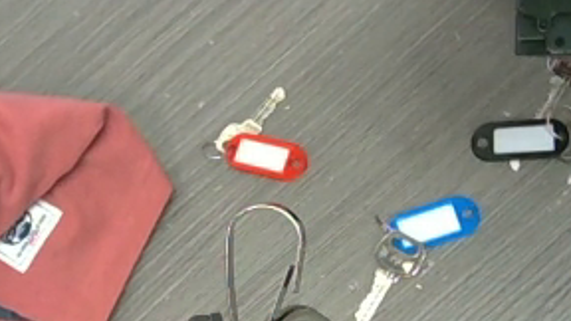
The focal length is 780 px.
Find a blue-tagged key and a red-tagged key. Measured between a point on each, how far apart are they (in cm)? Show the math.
Blue-tagged key: at (447, 220), depth ~ 40.0 cm
Red-tagged key: at (258, 155), depth ~ 44.1 cm
Difference across the image ~ 10.4 cm
Depth difference = 44.1 - 40.0 = 4.1 cm
Straight-line distance = sqrt(difference across the image**2 + depth difference**2) = sqrt(10.4**2 + 4.1**2) = 11.2 cm
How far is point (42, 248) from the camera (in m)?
0.42
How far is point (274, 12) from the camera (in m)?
0.47
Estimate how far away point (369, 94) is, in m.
0.44
